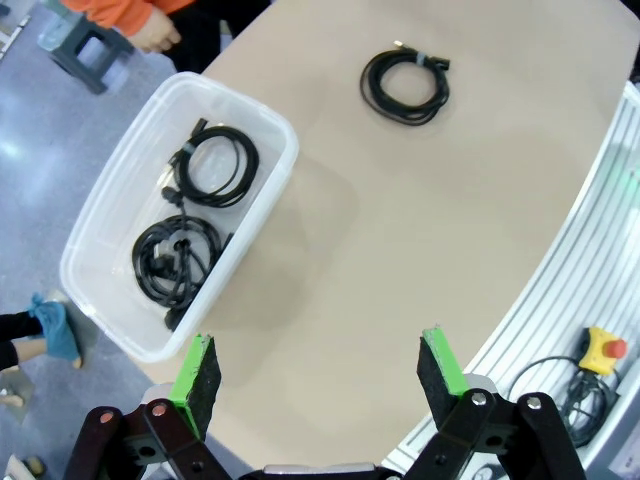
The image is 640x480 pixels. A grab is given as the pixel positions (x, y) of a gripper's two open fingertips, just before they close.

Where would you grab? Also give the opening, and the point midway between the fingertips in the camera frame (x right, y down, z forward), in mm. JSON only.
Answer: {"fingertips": [[358, 69], [391, 77]], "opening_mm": 52, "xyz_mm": [84, -261, 501]}

